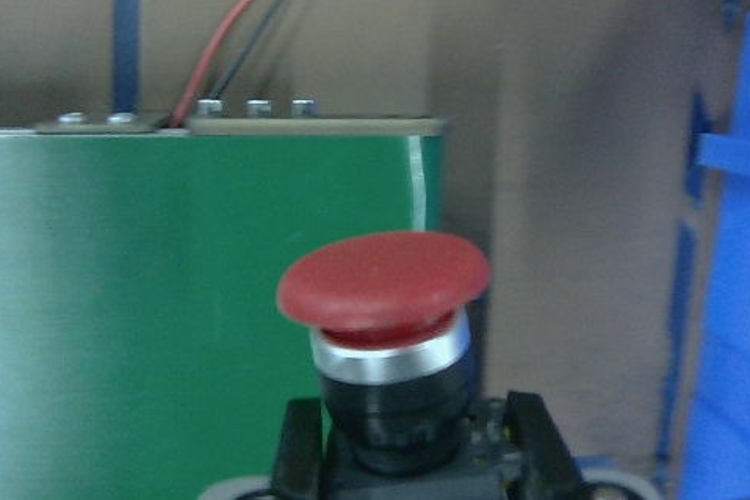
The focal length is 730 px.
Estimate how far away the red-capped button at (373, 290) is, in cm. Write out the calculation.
True size ≈ 4.2 cm
Edge pixels: (279, 305), (489, 273)
Size in the image = √((489 - 279)² + (305 - 273)²) = 212 px
Depth = focal length · true size / size in the image = 730 · 4.2 / 212 = 14.5 cm
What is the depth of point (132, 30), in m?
0.28
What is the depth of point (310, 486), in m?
0.12
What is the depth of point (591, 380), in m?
0.33
